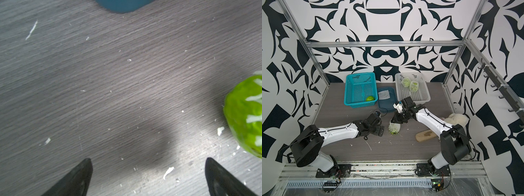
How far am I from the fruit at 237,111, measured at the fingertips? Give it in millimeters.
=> 92
